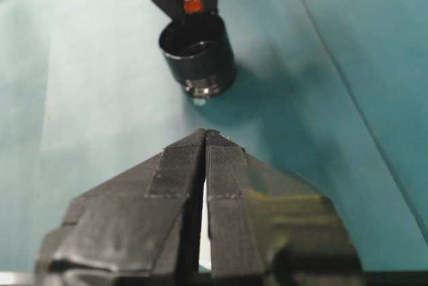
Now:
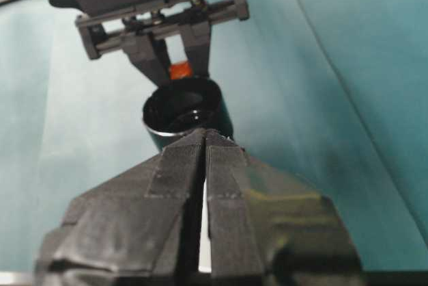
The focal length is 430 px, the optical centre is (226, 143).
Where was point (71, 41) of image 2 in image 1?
[70, 32]
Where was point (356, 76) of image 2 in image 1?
[357, 69]
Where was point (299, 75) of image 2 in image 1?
[299, 68]
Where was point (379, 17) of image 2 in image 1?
[381, 8]
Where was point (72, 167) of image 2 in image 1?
[72, 161]
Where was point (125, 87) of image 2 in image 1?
[125, 80]
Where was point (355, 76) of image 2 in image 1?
[356, 69]
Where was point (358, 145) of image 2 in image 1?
[358, 139]
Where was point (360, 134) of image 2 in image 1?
[360, 128]
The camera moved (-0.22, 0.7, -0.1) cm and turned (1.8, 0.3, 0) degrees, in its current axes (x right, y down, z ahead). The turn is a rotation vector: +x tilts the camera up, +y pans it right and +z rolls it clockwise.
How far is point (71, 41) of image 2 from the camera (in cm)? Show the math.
In image 1: (70, 32)
Lens distortion: small
Without the rotation = (70, 32) rotated by (-1.8, -0.3, 0) degrees = (69, 46)
Shift in y = 46 - 41 = 5 px, too small to triangulate
Depth ≈ 62.4 cm
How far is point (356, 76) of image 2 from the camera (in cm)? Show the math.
In image 1: (357, 69)
Lens distortion: small
Without the rotation = (357, 69) rotated by (-1.8, -0.3, 0) degrees = (354, 83)
Shift in y = 83 - 76 = 7 px, too small to triangulate
Depth ≈ 46.1 cm
